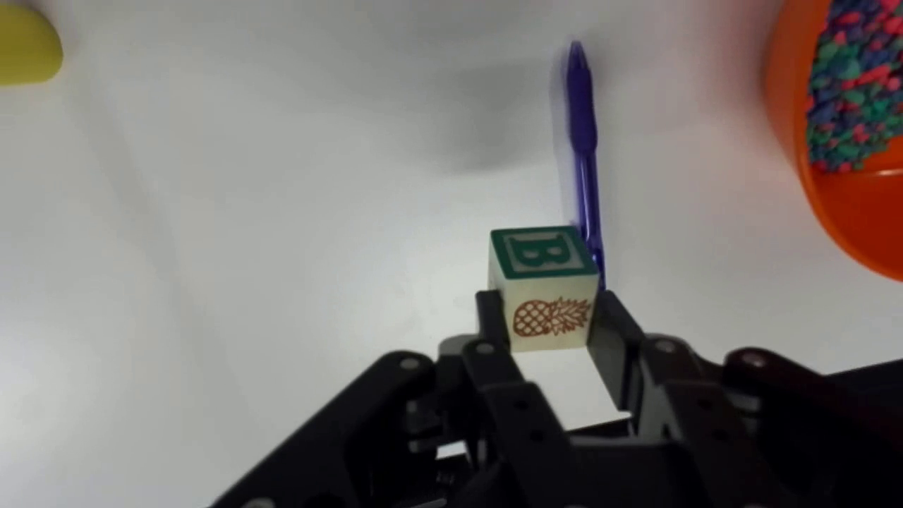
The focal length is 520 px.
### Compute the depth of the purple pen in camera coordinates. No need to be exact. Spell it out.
two hundred twenty-eight millimetres

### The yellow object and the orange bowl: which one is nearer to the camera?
the yellow object

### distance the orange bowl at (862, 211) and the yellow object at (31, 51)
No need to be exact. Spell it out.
three hundred forty-six millimetres

